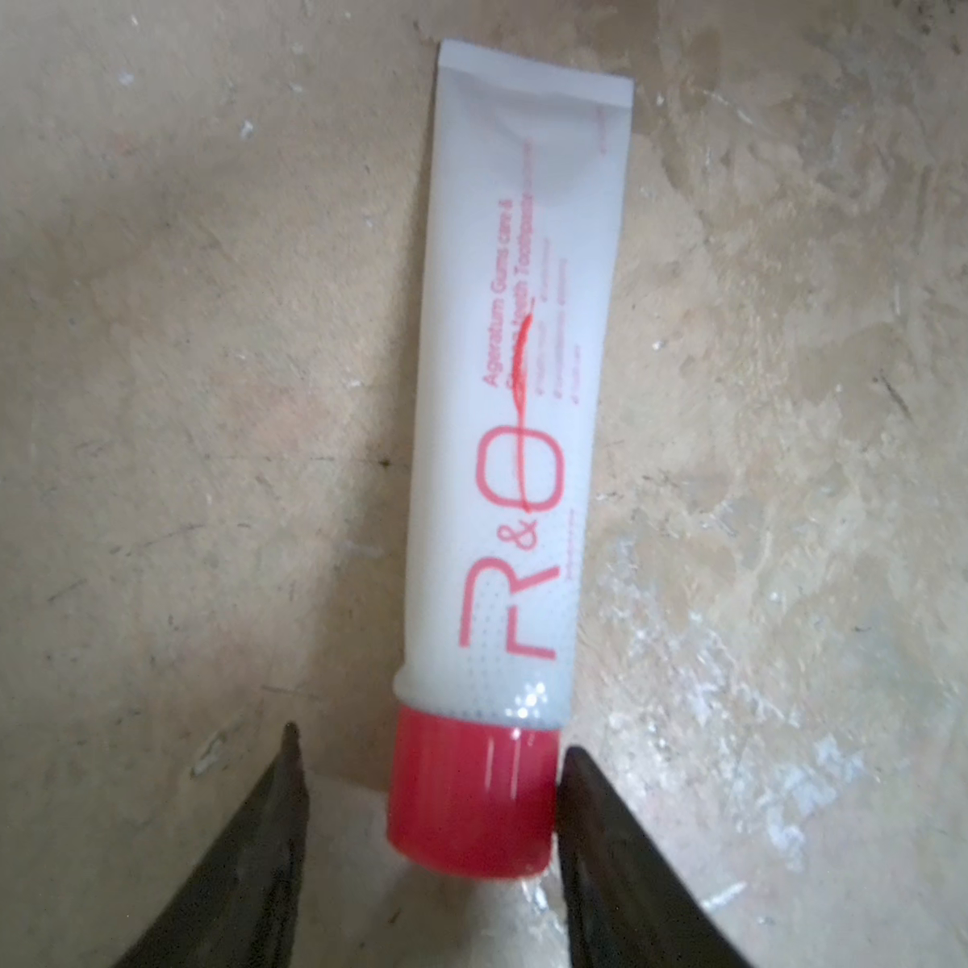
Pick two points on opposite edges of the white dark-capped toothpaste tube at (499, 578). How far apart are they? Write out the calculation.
Physical span ≈ 16.4 cm
Edges: (479, 877), (536, 62)
Span in the image = √((536 − 479)² + (877 − 62)²) = 817 px
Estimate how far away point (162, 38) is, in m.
0.122
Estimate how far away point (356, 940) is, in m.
0.098
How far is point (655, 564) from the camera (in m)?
0.122
